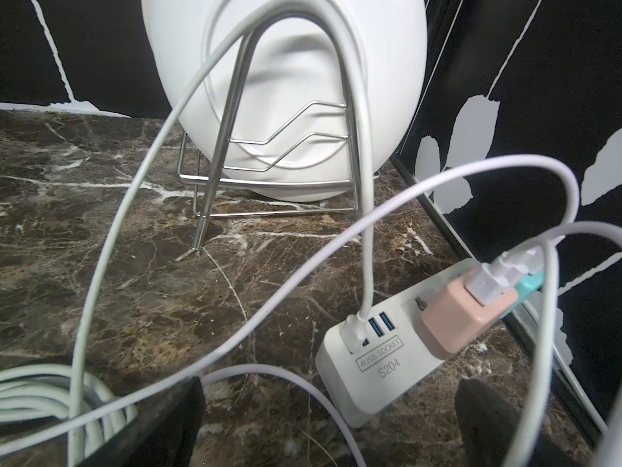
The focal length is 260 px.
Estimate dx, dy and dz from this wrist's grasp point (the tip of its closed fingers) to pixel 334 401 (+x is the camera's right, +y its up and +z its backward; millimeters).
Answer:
(8, -43, -64)

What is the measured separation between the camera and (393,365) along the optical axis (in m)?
0.149

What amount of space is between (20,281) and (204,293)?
0.388 feet

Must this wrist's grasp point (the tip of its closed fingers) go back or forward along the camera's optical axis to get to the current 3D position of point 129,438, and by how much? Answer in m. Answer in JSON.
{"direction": "back", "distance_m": 0.027}

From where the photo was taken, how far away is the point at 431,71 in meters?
0.396

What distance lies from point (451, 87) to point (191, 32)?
13.30 inches

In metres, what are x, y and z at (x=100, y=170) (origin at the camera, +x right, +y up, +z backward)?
(-0.207, 0.057, -0.271)

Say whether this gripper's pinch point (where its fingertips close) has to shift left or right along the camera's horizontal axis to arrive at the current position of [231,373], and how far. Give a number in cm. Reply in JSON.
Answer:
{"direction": "left", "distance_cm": 5.5}

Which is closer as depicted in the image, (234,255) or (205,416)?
(205,416)

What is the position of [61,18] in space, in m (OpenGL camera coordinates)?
(-0.257, 0.207, -0.291)

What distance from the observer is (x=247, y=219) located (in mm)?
255

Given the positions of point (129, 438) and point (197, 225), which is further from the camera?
point (197, 225)

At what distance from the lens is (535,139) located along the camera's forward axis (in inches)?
10.22

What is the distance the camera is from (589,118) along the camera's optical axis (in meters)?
0.218

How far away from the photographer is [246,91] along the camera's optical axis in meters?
0.182

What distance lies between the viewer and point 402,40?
17.1 centimetres

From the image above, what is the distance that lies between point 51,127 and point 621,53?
542 mm

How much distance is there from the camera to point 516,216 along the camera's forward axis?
0.912 ft

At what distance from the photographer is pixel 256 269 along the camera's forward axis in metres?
0.218

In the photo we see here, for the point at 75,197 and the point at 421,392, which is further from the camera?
the point at 75,197

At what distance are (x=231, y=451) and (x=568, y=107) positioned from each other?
0.366 meters

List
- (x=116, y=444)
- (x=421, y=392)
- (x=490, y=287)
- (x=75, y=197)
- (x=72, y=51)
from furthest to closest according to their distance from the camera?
(x=72, y=51) > (x=75, y=197) > (x=421, y=392) > (x=490, y=287) > (x=116, y=444)

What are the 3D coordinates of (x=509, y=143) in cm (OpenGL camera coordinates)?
(22.4, 9.5, -28.5)

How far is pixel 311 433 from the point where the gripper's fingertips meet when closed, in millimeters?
77

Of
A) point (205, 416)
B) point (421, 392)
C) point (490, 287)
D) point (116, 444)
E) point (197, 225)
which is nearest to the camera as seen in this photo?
point (116, 444)

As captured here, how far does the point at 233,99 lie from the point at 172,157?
0.172 meters

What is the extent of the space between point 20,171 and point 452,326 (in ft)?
1.234
